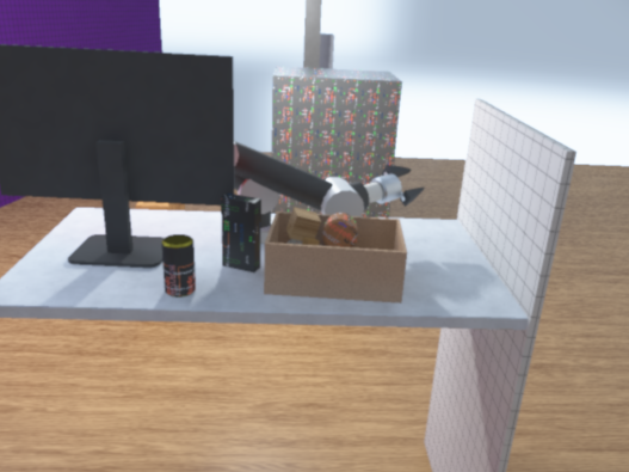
Seen from the camera, the can at [178, 265] lies at a depth of 1.19 m.
Looking through the camera, the monitor at [110, 134] is about 1.30 m away.
A straight line from the box at [241, 232] to the block at [302, 224] would be 0.15 m long.
The block at [302, 224] appears at a camera distance of 1.28 m.
Straight-line distance, the monitor at [110, 134] to the spot at [236, 331]: 1.57 m.
Along the camera's viewing axis, the box at [241, 232] is 1.32 m out.
